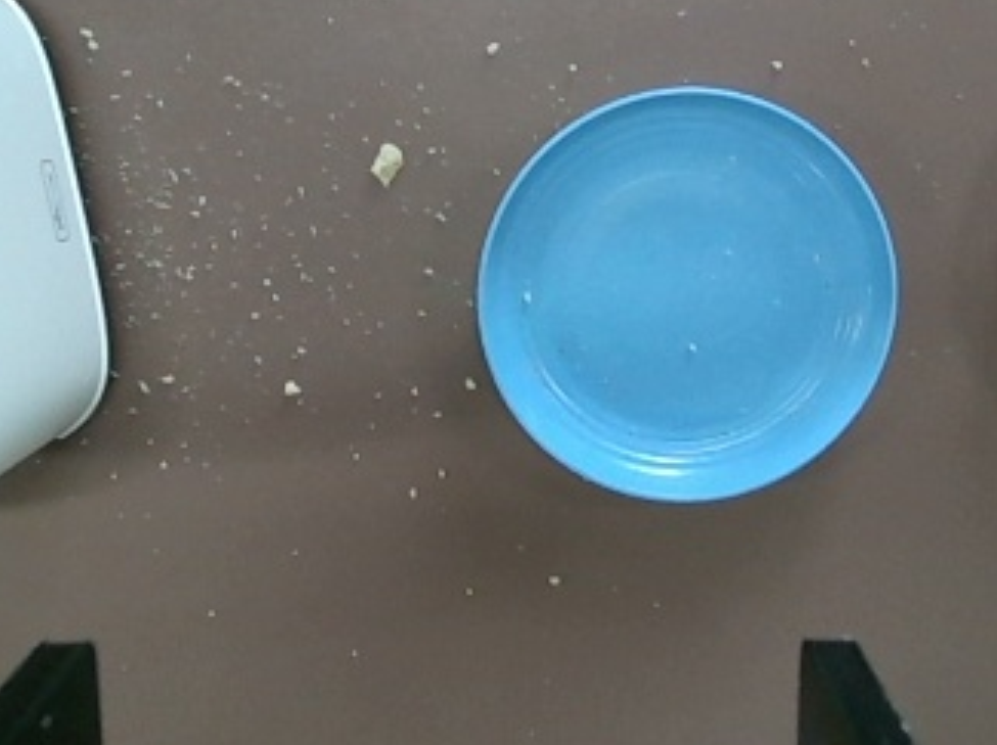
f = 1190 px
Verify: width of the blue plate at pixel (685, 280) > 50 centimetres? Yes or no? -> no
